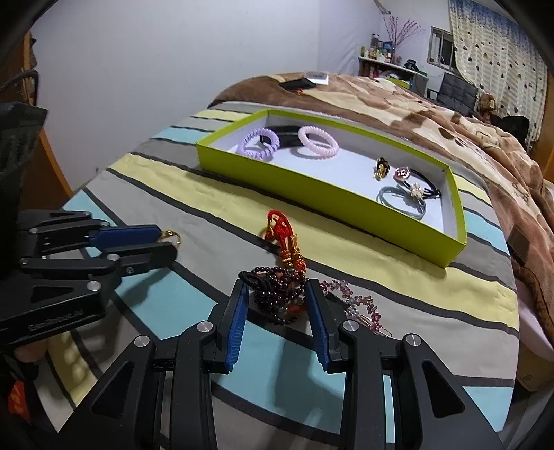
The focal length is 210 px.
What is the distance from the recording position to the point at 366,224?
0.526 feet

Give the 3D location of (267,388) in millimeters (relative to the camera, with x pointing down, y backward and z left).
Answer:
(85, -94, 5)

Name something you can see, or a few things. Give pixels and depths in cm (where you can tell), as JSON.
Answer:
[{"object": "pink bead hair clip", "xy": [357, 305], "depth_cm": 11.8}, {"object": "dark red bead bracelet", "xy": [277, 293]}, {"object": "red knotted tassel", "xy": [282, 232], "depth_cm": 15.4}]

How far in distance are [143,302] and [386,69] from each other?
9.142 ft

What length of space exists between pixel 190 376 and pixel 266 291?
0.232 ft

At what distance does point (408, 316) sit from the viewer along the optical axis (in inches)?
4.61

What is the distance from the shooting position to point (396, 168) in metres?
0.235

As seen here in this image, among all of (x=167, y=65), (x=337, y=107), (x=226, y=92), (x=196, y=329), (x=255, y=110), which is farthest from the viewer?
(x=167, y=65)

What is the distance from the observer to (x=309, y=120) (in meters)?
0.273

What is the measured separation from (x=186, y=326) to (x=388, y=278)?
142 mm

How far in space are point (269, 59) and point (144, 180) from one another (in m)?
1.683

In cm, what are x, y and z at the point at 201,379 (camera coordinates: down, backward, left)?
(4.6, -5.2, 2.3)

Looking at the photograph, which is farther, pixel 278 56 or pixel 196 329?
pixel 278 56

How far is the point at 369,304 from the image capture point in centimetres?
11.5

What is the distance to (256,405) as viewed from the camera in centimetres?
8.7

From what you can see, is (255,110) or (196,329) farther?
(255,110)

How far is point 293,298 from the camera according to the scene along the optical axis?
0.118m

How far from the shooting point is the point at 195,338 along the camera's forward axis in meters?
0.070
